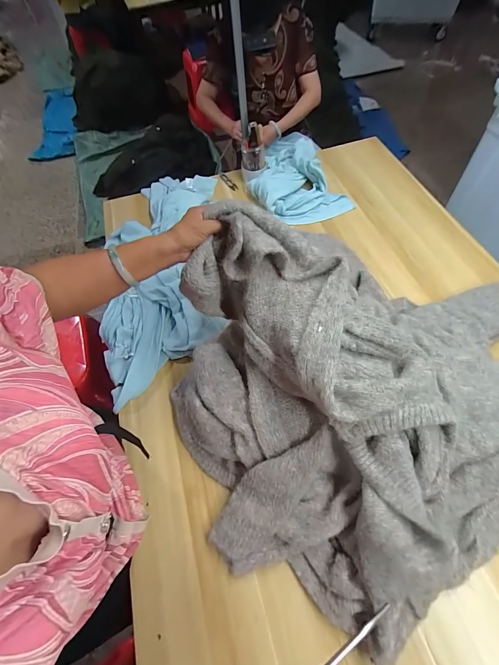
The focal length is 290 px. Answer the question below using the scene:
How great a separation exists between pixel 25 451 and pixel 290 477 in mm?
360

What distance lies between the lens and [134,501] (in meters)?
0.453

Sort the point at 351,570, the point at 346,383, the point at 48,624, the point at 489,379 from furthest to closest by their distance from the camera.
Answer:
the point at 489,379 > the point at 351,570 > the point at 346,383 > the point at 48,624

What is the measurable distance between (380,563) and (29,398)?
1.513 ft

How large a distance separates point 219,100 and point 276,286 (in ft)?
4.093

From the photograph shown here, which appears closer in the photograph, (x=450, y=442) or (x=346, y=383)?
(x=346, y=383)

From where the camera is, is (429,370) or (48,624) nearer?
(48,624)

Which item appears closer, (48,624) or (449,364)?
(48,624)

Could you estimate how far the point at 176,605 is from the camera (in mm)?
496

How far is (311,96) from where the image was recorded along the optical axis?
1.140m

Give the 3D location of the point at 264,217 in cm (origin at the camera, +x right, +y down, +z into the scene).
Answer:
(2.4, -17.9, 44.6)

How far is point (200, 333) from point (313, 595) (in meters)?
0.494

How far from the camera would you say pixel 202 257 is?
0.456m

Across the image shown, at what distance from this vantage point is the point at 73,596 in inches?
10.77

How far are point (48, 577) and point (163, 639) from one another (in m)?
0.360

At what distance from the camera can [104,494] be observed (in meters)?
0.341

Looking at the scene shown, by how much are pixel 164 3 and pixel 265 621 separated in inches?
105.17

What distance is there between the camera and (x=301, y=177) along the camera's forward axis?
91.7 centimetres

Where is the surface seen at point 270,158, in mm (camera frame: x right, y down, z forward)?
(74, -613, 1007)

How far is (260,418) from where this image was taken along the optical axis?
0.479 m

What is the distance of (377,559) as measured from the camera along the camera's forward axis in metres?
0.401

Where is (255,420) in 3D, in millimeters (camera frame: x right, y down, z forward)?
(10, 142, 485)

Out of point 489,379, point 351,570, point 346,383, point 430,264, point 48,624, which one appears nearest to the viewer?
point 48,624
